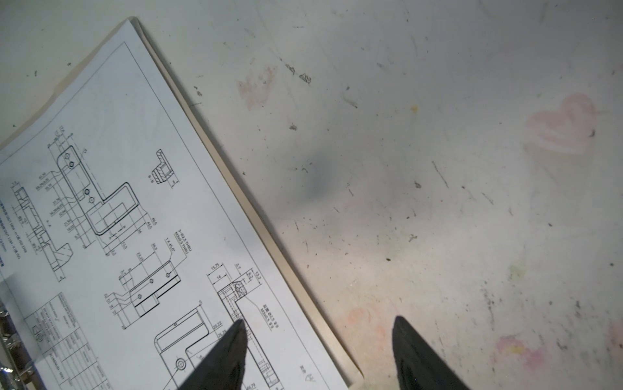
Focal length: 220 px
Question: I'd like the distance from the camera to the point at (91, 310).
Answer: Roughly 0.176 m from the viewpoint.

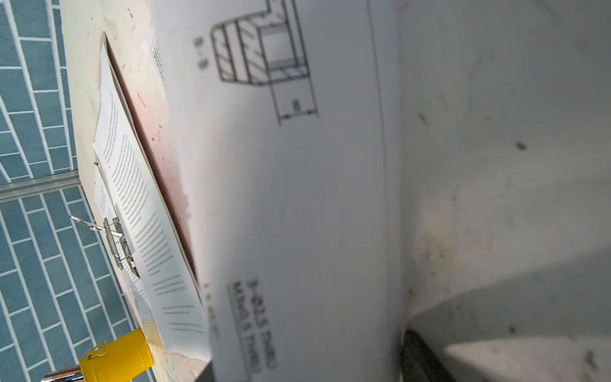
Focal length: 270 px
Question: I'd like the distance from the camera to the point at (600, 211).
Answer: Roughly 0.050 m from the viewpoint.

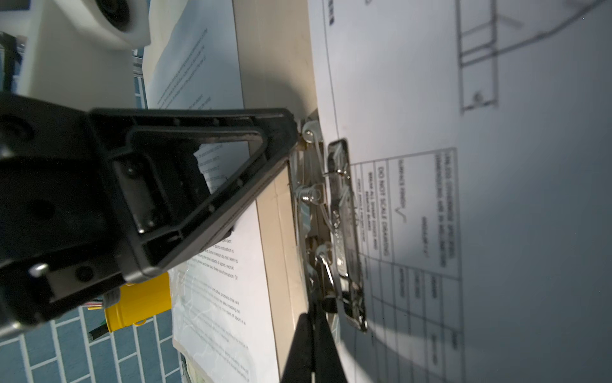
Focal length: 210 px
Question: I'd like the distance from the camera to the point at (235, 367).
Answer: Roughly 0.161 m from the viewpoint.

